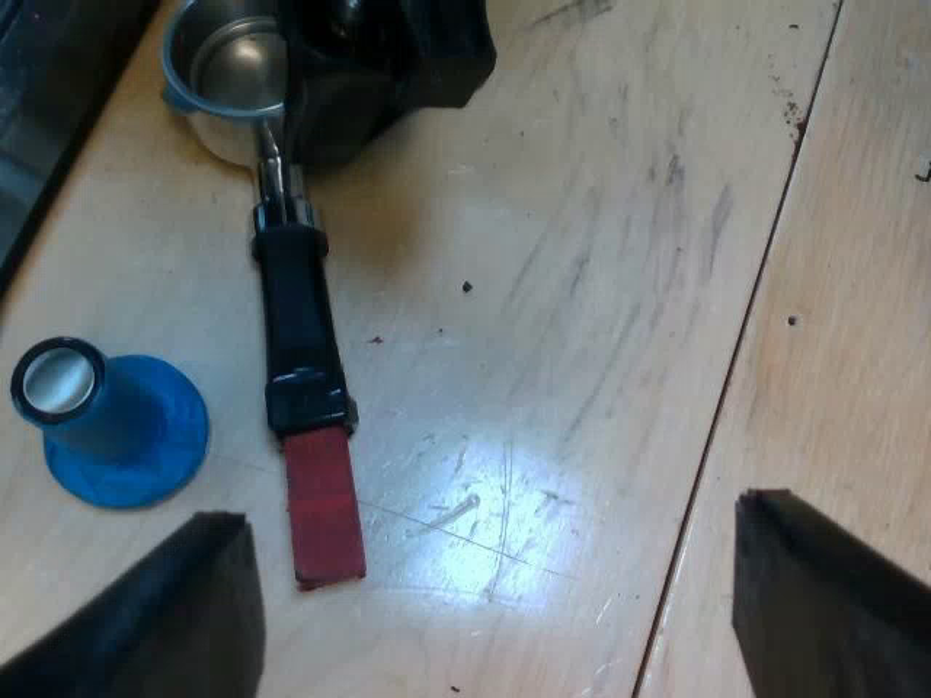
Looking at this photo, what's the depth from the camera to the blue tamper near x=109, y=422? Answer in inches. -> 9.6 in
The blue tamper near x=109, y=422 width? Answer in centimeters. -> 4.9 cm
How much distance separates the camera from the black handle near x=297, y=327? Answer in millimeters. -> 287 mm
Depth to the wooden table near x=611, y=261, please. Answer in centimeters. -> 33.1 cm
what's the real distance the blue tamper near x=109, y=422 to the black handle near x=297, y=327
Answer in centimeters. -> 6.6 cm
